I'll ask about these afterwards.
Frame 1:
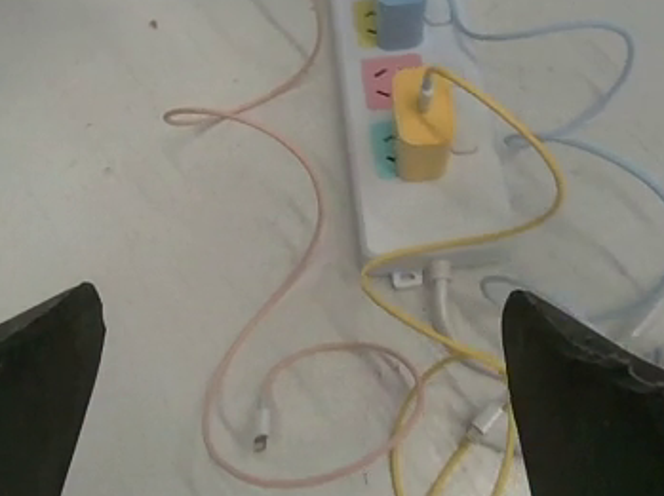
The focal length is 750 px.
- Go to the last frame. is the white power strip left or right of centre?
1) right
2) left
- 1)
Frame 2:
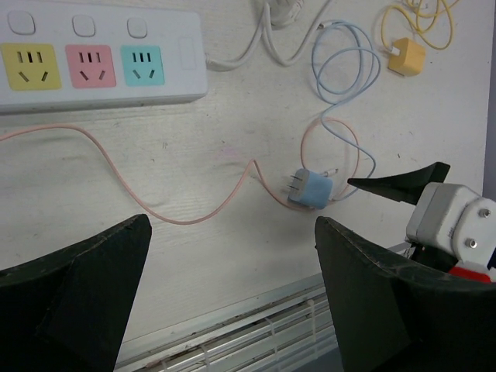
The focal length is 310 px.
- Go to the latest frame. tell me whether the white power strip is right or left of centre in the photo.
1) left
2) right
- 1)
